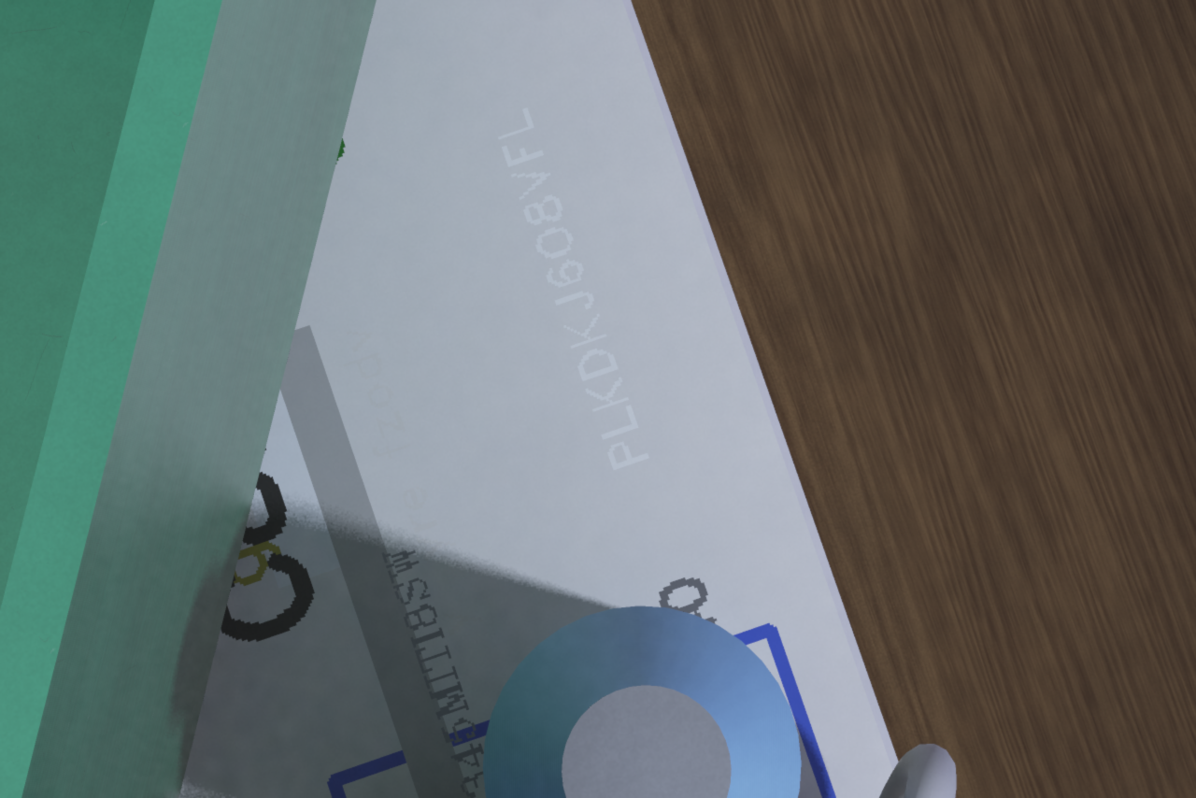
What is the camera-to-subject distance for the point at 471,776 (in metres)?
0.76

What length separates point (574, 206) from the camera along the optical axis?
0.77 metres

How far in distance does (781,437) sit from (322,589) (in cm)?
10.9

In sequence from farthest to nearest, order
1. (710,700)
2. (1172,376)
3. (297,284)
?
1. (1172,376)
2. (297,284)
3. (710,700)

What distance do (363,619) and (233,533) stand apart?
39 millimetres

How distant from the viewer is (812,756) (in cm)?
75.6

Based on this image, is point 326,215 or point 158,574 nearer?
point 158,574

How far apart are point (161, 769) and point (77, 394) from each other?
7.31 inches

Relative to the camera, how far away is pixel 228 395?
0.67m

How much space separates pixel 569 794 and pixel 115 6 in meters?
0.26

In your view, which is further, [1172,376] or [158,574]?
[1172,376]

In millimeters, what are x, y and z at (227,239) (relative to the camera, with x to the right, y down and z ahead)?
(-68, -29, 620)

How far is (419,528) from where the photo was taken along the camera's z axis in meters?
0.76

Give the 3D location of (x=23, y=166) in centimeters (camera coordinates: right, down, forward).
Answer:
(-13.0, -5.3, 76.4)

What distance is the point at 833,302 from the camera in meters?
1.44

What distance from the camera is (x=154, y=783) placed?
704 millimetres

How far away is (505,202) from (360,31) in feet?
0.17

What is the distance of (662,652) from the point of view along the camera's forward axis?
2.064ft

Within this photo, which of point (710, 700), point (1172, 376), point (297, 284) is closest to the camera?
point (710, 700)

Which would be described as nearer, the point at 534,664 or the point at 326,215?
the point at 534,664

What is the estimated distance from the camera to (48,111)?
765 millimetres

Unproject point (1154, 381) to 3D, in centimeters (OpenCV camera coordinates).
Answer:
(23.8, -0.7, 143.8)

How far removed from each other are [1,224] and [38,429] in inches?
1.87
